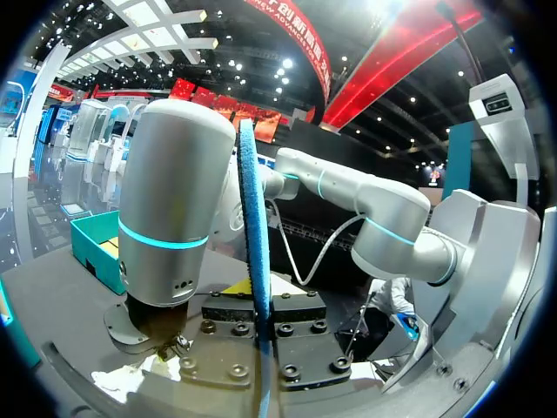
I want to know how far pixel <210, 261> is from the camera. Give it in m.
about 0.880 meters
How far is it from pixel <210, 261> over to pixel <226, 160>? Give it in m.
about 0.837 meters
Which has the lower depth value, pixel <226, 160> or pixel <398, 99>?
pixel <226, 160>
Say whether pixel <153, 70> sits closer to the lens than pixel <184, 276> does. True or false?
false
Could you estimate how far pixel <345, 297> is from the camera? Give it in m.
about 2.291 meters
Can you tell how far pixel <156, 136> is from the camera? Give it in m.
about 0.110 meters
